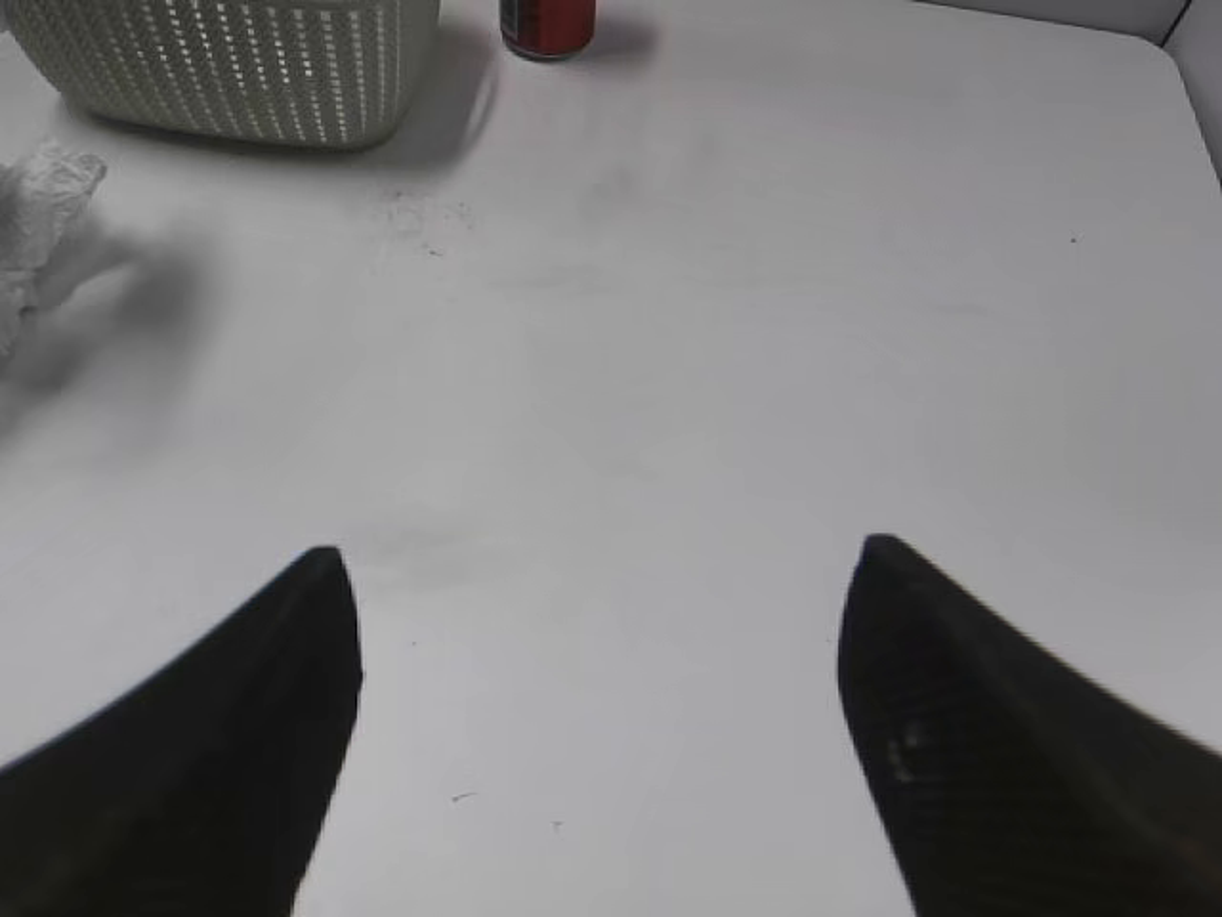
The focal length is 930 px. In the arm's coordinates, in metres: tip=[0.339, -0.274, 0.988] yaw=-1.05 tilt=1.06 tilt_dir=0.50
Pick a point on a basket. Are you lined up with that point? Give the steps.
Basket: pixel (230, 77)
Going straight down, the gripper lands at: (581, 909)
Error right in the picture ≈ -0.161 m
Error up in the picture ≈ 0.337 m
Picture right, in the arm's axes = (cos(yaw), sin(yaw)) = (cos(-1.05), sin(-1.05)) = (0.498, -0.867)
Picture up, in the arm's axes = (-sin(yaw), cos(yaw)) = (0.867, 0.498)
Move = error right * picture right + error up * picture up = -0.161 * (0.498, -0.867) + 0.337 * (0.867, 0.498) = (0.212, 0.307) m
Goal = tip + move = (0.339, -0.274) + (0.212, 0.307) = (0.551, 0.033) m
Distance to move = sqrt(0.212^2 + 0.307^2) = 0.373 m
Lined up (within 0.02 m)? 0.373 >= 0.02, so no
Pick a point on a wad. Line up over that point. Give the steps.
Wad: pixel (37, 220)
Going straight down, the gripper lands at: (581, 909)
Error right in the picture ≈ -0.229 m
Error up in the picture ≈ 0.259 m
Picture right, in the arm's axes = (cos(yaw), sin(yaw)) = (cos(-1.05), sin(-1.05)) = (0.498, -0.867)
Picture up, in the arm's axes = (-sin(yaw), cos(yaw)) = (0.867, 0.498)
Move = error right * picture right + error up * picture up = -0.229 * (0.498, -0.867) + 0.259 * (0.867, 0.498) = (0.111, 0.328) m
Goal = tip + move = (0.339, -0.274) + (0.111, 0.328) = (0.450, 0.054) m
Distance to move = sqrt(0.111^2 + 0.328^2) = 0.346 m
Lined up before the move (within 0.02 m)? 0.346 >= 0.02, so no
